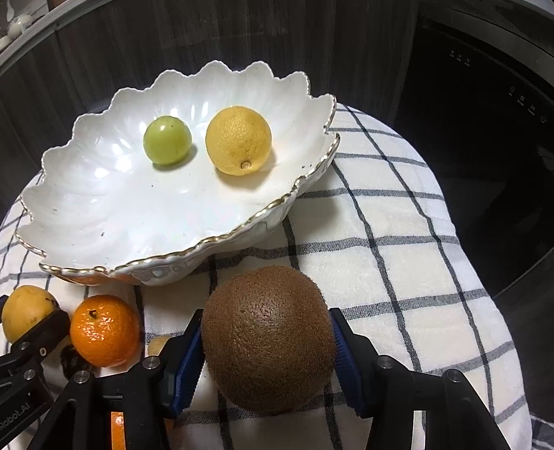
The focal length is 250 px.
**Estimate the true distance between pixel column 151, row 115 and the brown kiwi at column 268, row 338. Measure in centimetres. Number only.**
29.9

**how far away is pixel column 300, row 139 from the bowl at column 182, row 252
Measure in centimetres. Number only.**
14.7

**How far is pixel column 169, row 98 from pixel column 69, row 277 in centimetres? Number only.**
25.5

**Work out how far pixel column 376, row 328 is from pixel column 287, row 59. Measure in centimetres. Number only.**
68.6

**Tell me if pixel column 151, row 115 is nearer to the camera than 34 cm. (Y/N)**
Y.

